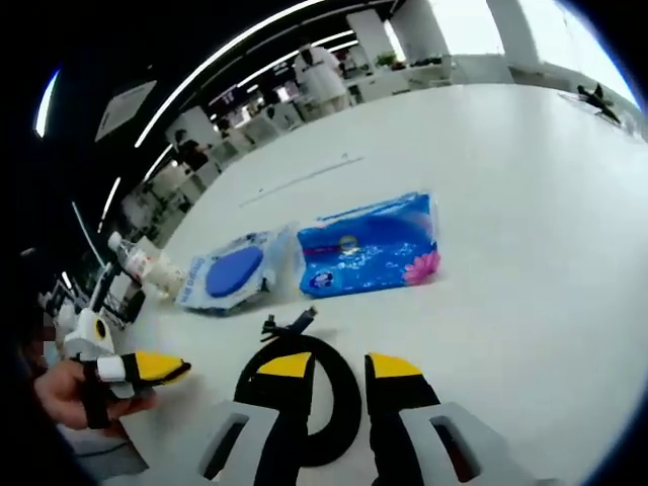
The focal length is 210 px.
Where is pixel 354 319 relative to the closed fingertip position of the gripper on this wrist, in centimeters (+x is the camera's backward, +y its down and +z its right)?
(-3.5, -0.3, 0.5)

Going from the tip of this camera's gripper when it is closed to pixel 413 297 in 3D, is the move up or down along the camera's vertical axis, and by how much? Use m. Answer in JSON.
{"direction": "up", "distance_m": 0.021}

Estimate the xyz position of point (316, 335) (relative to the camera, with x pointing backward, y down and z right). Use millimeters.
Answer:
(-167, 68, -14)

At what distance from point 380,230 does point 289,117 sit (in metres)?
2.61

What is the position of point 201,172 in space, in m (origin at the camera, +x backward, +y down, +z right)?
(-2.719, -1.257, -2.061)

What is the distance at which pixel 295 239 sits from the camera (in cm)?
26.6

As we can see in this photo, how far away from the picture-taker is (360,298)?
174 mm

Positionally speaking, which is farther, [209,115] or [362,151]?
[209,115]

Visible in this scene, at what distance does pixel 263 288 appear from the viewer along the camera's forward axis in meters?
0.20

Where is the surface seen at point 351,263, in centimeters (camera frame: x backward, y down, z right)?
(-19.5, 1.0, 1.6)

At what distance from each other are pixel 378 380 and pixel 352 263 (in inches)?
4.85

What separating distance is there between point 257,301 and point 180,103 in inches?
210.74

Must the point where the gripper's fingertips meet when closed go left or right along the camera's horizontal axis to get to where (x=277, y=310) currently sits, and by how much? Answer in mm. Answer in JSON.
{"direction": "left", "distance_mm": 66}

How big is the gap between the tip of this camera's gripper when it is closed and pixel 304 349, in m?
0.05

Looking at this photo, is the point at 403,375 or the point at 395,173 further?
the point at 395,173

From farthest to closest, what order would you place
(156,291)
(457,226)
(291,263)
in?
(156,291), (291,263), (457,226)

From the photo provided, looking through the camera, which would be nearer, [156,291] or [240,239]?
[240,239]

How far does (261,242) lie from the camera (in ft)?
0.92

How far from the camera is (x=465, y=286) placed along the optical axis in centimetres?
14.0

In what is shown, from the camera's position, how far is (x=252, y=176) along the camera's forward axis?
0.58m

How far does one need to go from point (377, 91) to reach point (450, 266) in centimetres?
303.6

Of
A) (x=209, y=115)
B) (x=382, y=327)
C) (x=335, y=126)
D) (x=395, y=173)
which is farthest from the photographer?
(x=209, y=115)

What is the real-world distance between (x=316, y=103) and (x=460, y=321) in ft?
9.18

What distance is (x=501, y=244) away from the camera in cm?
14.3

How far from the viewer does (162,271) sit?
268 millimetres

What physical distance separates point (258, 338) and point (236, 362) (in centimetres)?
3.7

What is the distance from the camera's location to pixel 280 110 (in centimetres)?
207.7
